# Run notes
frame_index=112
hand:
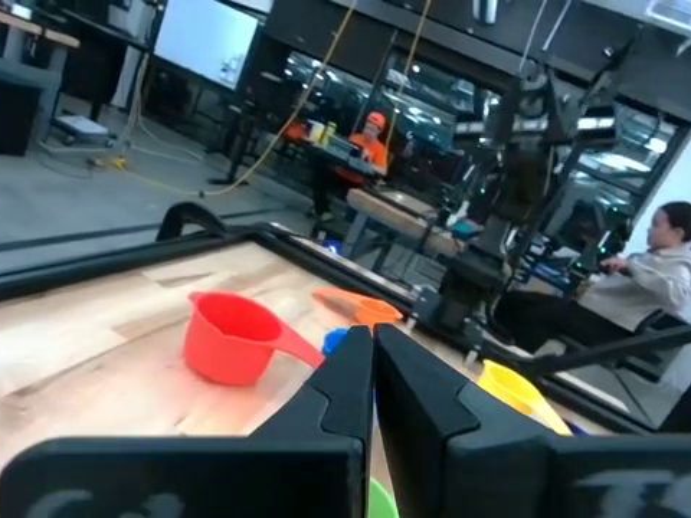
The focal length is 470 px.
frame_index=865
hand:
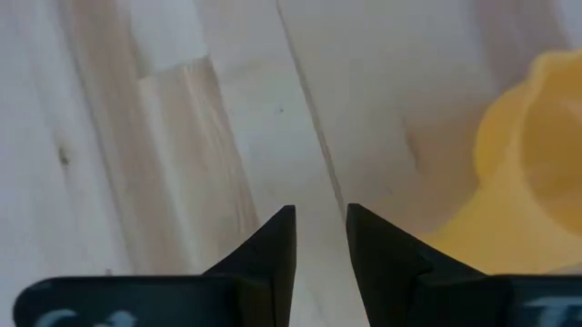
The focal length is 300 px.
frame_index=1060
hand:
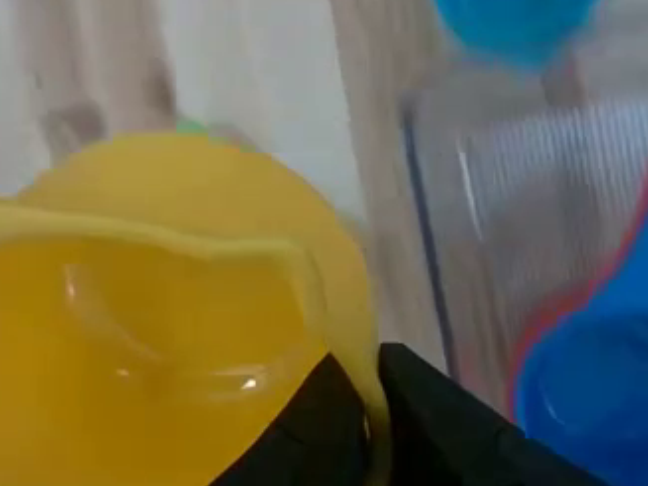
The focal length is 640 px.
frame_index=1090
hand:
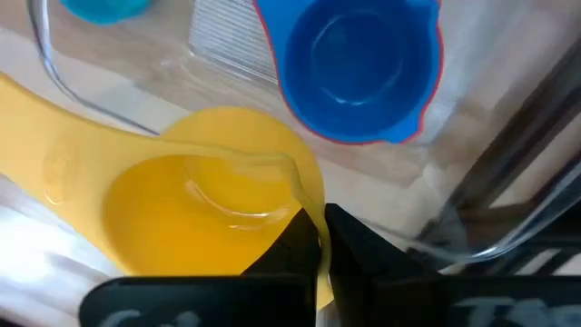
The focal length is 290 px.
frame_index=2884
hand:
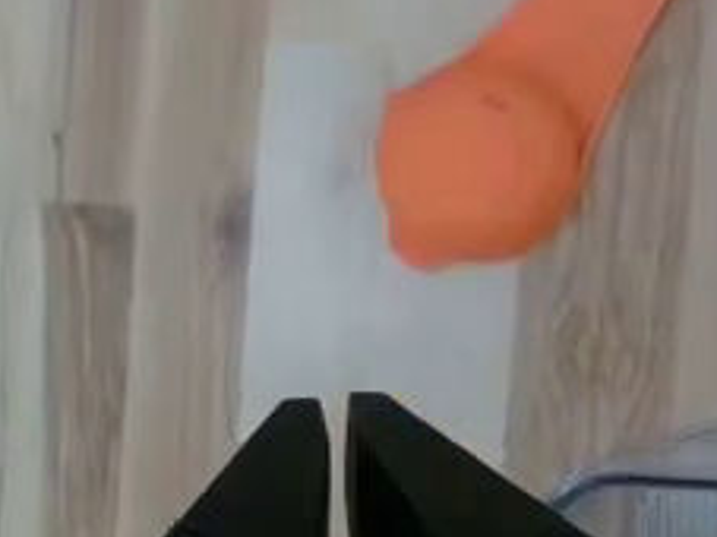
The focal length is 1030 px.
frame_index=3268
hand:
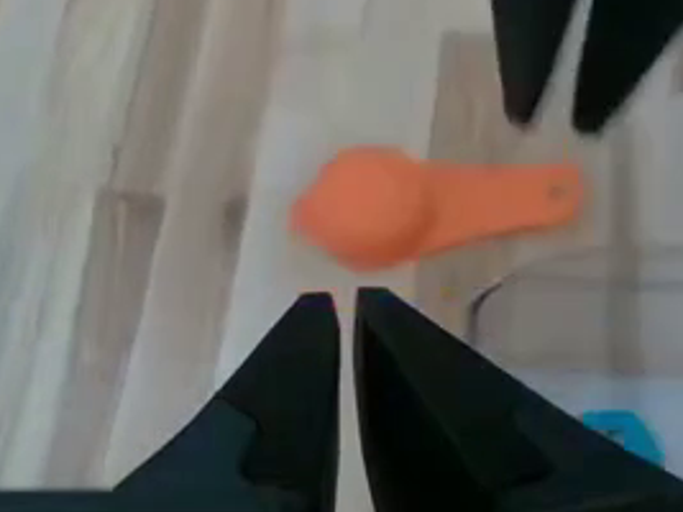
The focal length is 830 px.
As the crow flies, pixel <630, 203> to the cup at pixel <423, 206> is 0.1 m.
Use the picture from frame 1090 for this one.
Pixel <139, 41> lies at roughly 0.2 m from the camera.
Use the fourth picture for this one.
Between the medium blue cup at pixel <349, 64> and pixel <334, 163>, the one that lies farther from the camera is pixel <334, 163>.
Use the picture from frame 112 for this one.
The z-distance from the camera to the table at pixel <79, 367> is 0.4 m.
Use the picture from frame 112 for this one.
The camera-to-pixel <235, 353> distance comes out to 0.4 m.
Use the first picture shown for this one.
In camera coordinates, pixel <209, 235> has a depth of 0.7 m.
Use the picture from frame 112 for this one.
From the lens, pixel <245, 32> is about 3.7 m away.
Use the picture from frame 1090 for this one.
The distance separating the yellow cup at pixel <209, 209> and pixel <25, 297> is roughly 0.5 m.
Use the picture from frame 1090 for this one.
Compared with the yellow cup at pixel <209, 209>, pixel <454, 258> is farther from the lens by 0.1 m.
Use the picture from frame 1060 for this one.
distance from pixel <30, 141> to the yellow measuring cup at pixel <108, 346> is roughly 0.3 m
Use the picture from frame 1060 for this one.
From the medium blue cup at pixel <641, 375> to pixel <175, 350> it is 0.2 m.
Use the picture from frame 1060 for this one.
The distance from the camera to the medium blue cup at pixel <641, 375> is 0.3 m.
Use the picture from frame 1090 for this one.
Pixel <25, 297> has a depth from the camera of 0.4 m.
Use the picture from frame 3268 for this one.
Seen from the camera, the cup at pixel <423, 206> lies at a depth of 0.4 m.
